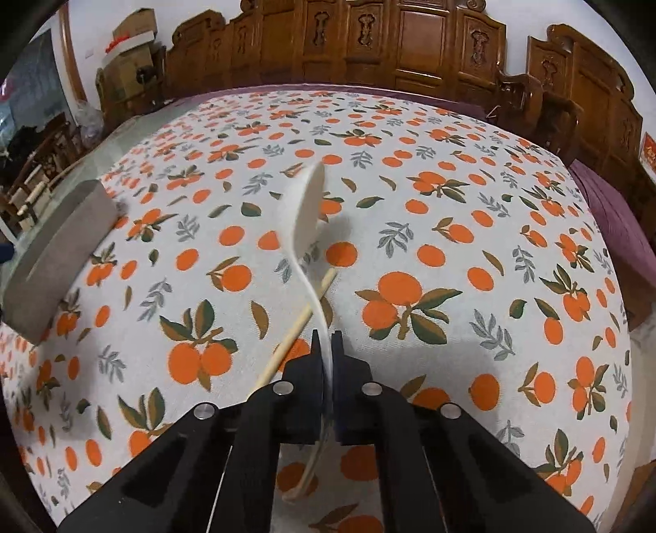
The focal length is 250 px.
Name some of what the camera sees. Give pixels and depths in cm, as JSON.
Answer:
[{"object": "white spoon", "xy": [306, 213], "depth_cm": 12.4}]

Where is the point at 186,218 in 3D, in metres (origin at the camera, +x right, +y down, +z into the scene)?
(-0.129, -0.054, 0.203)

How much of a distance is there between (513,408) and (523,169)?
0.31 m

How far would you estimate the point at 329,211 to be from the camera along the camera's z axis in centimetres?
19.3

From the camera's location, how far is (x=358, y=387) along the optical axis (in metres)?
0.08

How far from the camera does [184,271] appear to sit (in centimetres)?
16.7

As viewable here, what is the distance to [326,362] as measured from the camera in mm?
100

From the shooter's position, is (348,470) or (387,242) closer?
(348,470)

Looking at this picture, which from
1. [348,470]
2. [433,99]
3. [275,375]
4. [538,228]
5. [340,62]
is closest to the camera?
[348,470]

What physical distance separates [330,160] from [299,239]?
15.5 cm

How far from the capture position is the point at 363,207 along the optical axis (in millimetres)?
194

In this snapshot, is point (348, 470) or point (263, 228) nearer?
point (348, 470)

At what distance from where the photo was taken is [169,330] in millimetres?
140

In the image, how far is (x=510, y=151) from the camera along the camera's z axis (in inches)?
10.69

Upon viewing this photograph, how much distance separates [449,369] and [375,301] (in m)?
0.06

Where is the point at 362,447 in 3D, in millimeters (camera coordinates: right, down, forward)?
(17, 82, 100)

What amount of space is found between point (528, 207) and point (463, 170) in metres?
0.08

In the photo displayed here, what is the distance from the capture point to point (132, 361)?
0.416 ft
